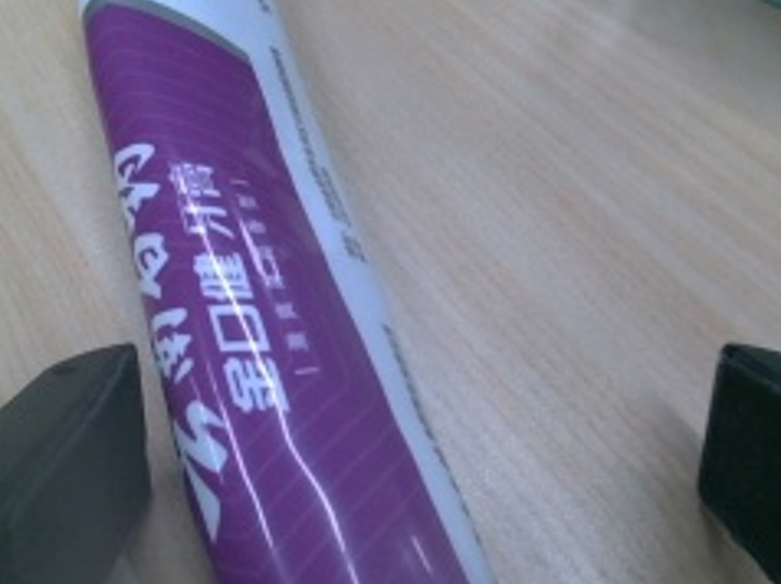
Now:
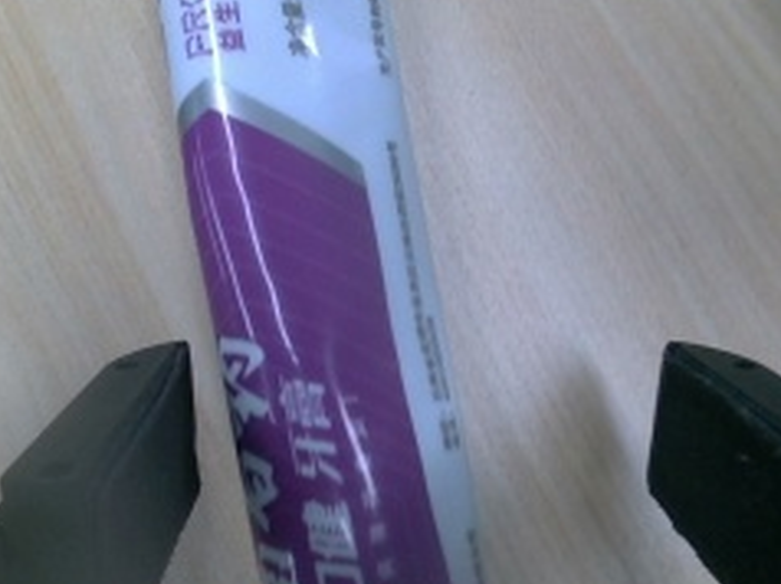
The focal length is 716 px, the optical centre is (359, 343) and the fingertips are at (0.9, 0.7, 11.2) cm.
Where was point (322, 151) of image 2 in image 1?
[210, 35]
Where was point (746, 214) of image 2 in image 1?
[612, 115]
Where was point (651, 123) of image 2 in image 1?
[514, 66]
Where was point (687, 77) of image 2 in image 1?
[534, 34]
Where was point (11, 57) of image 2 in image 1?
out of view
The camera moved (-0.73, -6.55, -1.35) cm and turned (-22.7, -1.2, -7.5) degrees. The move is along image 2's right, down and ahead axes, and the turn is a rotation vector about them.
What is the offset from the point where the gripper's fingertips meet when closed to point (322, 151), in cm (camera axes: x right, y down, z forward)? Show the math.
Match in image 1: (210, 35)
Lens distortion: small
Corrected for the turn = (210, 35) rotated by (22.7, 1.2, 7.5) degrees = (257, -419)
Parallax in y = -419 - 151 = -570 px
Pixels from centre = -419 - 343 = -762 px
Depth = (focal length × move down - pixels from centre × move ahead) / parallax = (716 × (-6.55) - (-762) × (-1.35)) / (-570) = (-4689.8 - 1028.7) / (-570) = -5718.5 / (-570) = 10.0 cm
Right of the camera = (x - centre x) × depth / focal length = (322 - 359) × 10.0 / 716 = -0.5 cm
Down from the camera = (y - centre y) × depth / focal length = (151 - 343) × 10.0 / 716 = -2.7 cm
From the fingertips = (right, down, depth) - fingertips = (-0.5, -2.7, 10.0) - (0.9, 0.7, 11.2) = (-1.4, -3.4, -1.2) cm
Between the fingers? no
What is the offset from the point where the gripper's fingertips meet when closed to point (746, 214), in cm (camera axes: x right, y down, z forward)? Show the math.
Match in image 1: (612, 115)
Lens distortion: small
Corrected for the turn = (612, 115) rotated by (22.7, 1.2, 7.5) degrees = (748, -218)
Parallax in y = -218 - 214 = -432 px
Pixels from centre = -218 - 343 = -561 px
Depth = (focal length × move down - pixels from centre × move ahead) / parallax = (716 × (-6.55) - (-561) × (-1.35)) / (-432) = (-4689.8 - 757.35) / (-432) = -5447.15 / (-432) = 12.6 cm
Right of the camera = (x - centre x) × depth / focal length = (746 - 359) × 12.6 / 716 = 6.8 cm
Down from the camera = (y - centre y) × depth / focal length = (214 - 343) × 12.6 / 716 = -2.3 cm
From the fingertips = (right, down, depth) - fingertips = (6.8, -2.3, 12.6) - (0.9, 0.7, 11.2) = (5.9, -3.0, 1.4) cm
Between the fingers? no
